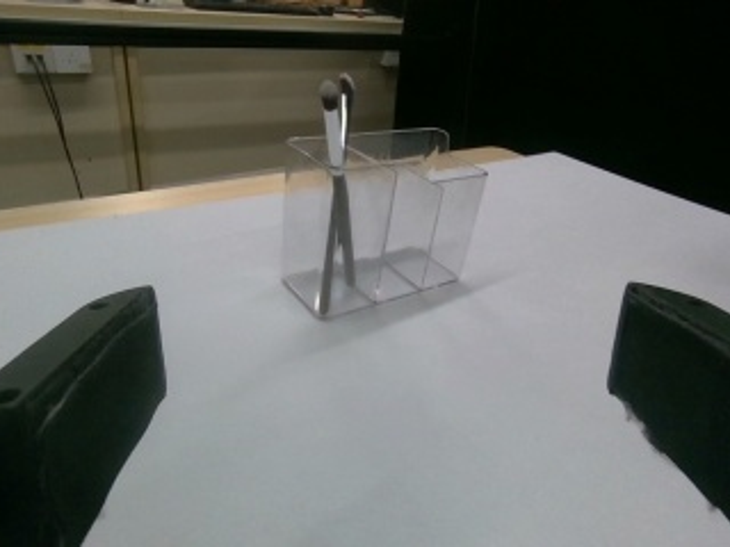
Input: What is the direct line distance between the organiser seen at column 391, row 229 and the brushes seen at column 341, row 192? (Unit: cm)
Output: I get 4.9 cm.
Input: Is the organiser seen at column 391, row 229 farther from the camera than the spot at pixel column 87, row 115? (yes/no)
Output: no
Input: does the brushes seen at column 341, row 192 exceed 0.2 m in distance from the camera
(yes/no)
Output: yes
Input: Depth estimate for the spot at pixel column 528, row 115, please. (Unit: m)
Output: About 1.364 m from the camera.
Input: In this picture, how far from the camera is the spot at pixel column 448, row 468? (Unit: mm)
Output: Around 231 mm.
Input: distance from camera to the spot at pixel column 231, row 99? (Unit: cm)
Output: It's roughly 152.6 cm from the lens.
